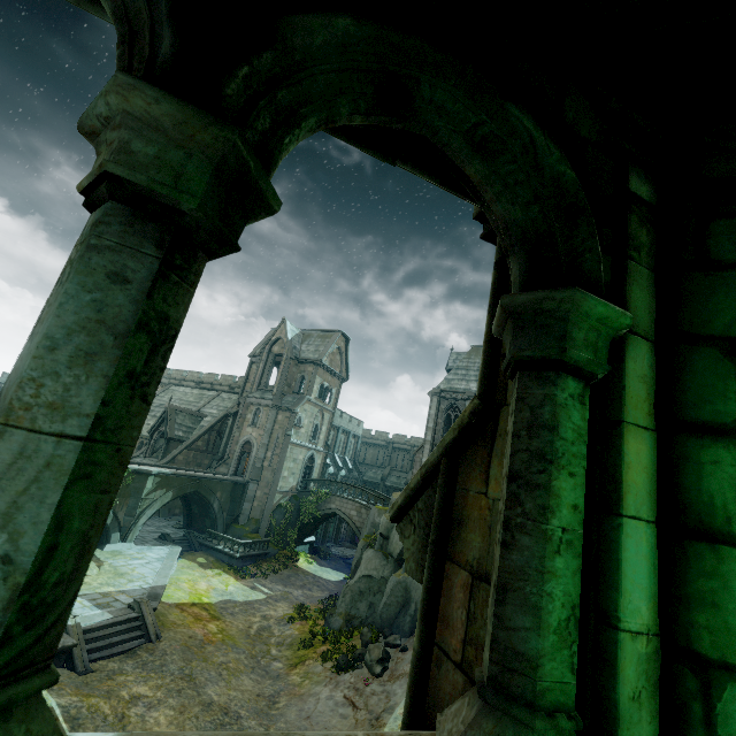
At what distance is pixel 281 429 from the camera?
3600 cm

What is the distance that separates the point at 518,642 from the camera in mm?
1028

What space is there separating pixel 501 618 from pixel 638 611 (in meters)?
0.43

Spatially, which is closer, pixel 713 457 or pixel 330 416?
pixel 713 457

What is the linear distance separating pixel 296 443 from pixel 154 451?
14659mm

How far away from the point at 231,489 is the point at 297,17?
35.3 meters

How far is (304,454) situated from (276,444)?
3.34 metres

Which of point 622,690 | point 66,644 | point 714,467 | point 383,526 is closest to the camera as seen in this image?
point 622,690

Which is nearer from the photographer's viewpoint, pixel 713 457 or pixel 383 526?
pixel 713 457

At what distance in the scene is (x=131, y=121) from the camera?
83 cm

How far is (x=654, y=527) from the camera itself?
1.20m

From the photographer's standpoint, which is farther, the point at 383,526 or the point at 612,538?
the point at 383,526

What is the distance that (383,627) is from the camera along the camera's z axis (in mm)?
18281

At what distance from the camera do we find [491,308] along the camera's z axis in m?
1.83

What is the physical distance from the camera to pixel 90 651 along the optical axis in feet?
44.7

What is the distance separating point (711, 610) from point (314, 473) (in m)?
40.3

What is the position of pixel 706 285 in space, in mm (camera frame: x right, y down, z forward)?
(1274, -309, 1385)

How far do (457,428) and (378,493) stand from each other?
3703cm

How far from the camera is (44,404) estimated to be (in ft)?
2.34

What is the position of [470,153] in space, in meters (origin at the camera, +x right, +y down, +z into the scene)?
(0.38, -0.80, 1.38)

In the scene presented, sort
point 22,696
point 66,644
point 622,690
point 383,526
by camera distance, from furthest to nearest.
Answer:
1. point 383,526
2. point 66,644
3. point 622,690
4. point 22,696

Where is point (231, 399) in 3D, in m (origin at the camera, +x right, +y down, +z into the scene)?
(-16.11, 3.74, 43.50)

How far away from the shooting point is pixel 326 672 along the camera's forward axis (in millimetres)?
16125
